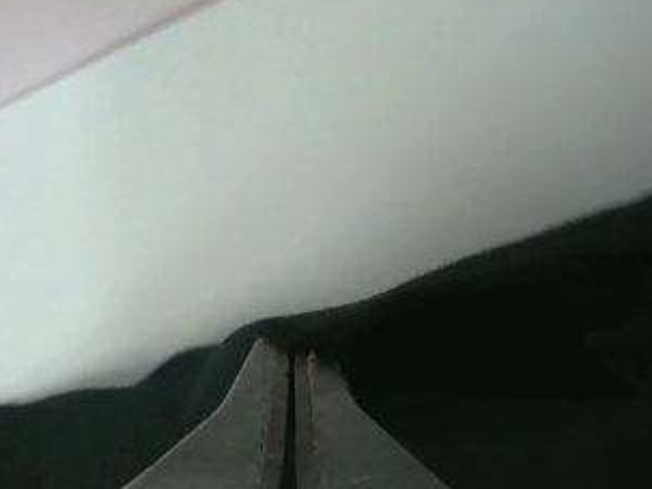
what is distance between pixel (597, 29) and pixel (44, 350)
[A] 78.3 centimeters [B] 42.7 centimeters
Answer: B
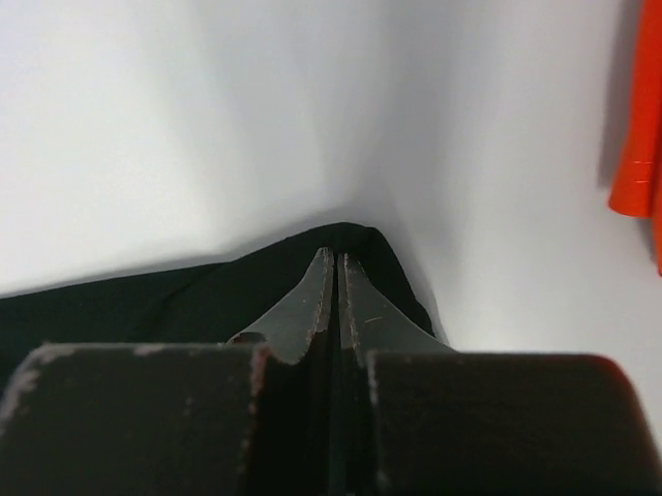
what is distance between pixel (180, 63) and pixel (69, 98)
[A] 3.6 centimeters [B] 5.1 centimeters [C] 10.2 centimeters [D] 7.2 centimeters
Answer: D
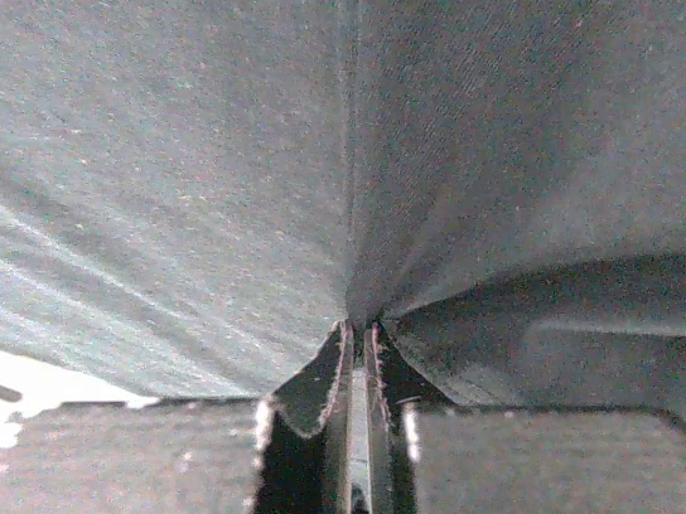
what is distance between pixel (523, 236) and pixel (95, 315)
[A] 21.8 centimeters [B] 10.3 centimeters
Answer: A
